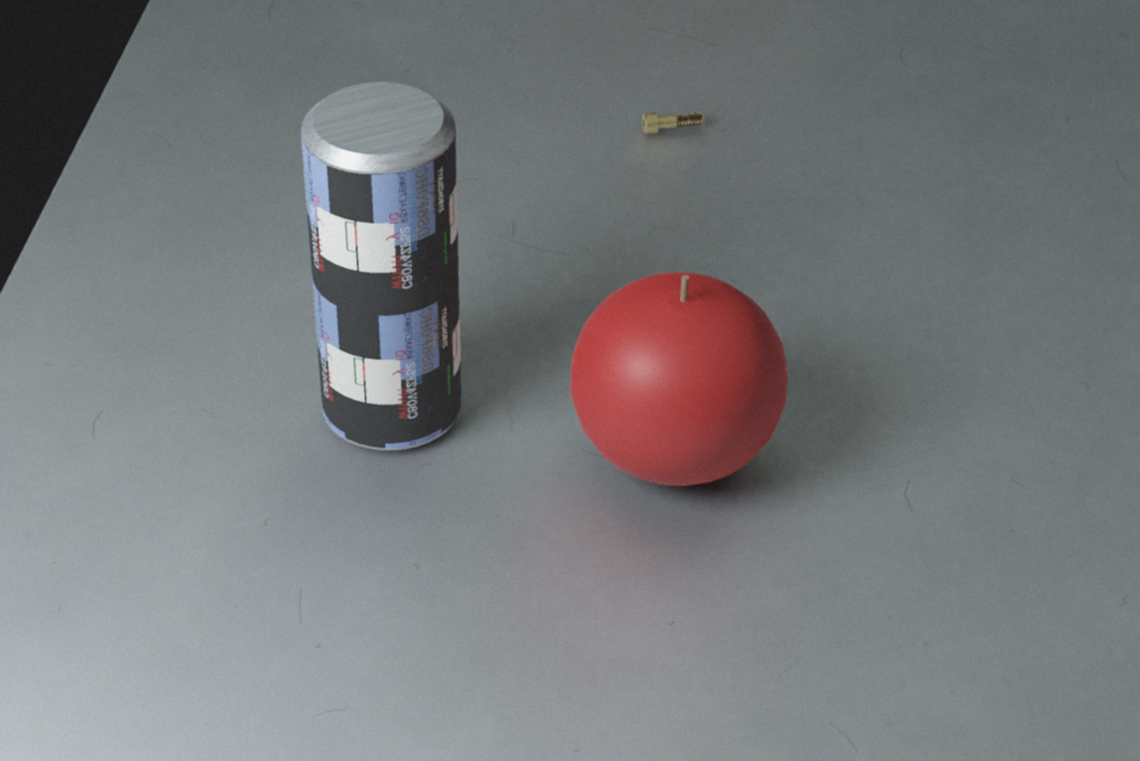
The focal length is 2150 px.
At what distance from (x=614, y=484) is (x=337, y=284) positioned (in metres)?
0.128

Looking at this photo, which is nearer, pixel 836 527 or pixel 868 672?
pixel 868 672

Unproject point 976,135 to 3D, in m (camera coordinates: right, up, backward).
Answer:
(0.185, 0.111, -0.974)

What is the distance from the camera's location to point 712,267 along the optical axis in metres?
0.895

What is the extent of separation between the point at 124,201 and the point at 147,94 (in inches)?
3.31

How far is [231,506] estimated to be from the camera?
781 millimetres

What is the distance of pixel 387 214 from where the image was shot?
28.74 inches

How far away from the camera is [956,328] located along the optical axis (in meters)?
0.867

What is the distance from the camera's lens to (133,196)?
36.49 inches

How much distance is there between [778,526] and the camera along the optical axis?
77.8 centimetres

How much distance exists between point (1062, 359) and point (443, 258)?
26.2 centimetres

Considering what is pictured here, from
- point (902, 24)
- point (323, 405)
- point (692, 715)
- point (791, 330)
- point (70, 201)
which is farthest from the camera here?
point (902, 24)

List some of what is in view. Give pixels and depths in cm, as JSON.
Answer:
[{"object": "can", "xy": [385, 263], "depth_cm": 74.3}]

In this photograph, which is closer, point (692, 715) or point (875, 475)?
point (692, 715)

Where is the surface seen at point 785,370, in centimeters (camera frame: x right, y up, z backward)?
(7.8, 0.4, -77.4)

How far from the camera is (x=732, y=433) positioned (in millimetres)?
754

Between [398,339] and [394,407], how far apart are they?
0.032 metres

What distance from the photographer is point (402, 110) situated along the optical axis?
0.739 m
